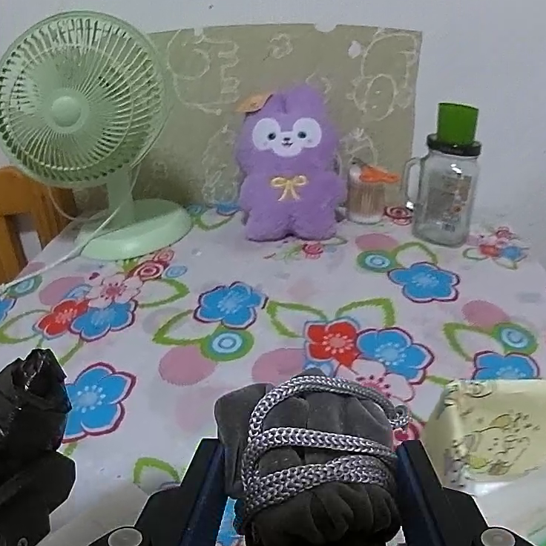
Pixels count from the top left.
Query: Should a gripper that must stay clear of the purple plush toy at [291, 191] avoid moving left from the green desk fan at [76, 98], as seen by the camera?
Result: no
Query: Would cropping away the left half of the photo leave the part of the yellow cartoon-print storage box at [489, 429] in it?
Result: yes
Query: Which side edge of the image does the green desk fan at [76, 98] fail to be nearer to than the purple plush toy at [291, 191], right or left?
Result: right
